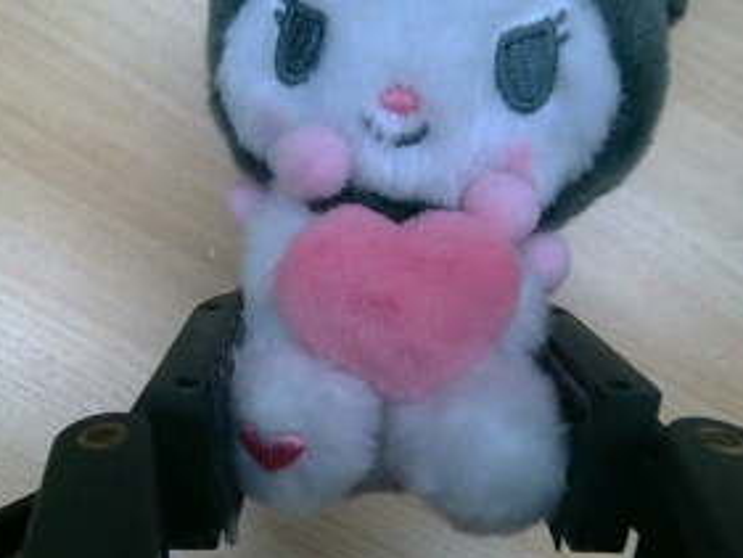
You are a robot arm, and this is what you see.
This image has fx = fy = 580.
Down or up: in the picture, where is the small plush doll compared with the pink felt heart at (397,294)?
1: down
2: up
2

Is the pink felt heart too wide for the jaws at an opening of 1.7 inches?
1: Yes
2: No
2

